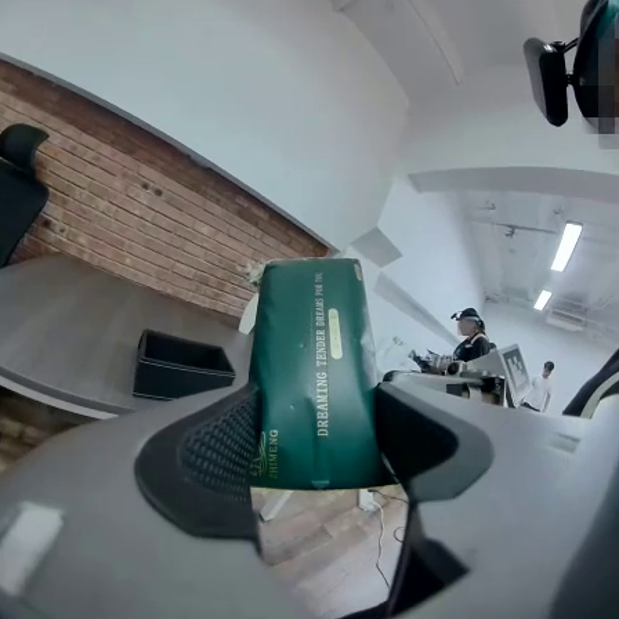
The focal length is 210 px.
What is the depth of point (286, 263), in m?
0.108
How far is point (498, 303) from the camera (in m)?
4.049
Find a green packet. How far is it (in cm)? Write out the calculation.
Pixel: (314, 361)
Endpoints: (250, 374), (375, 374)
Size in the image = 375 − 250 = 125 px
Physical size ≈ 5.5 cm
Distance = focal length × physical size ÷ size in the image = 210 × 5.5 ÷ 125 = 9.2 cm
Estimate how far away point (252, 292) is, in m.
1.163
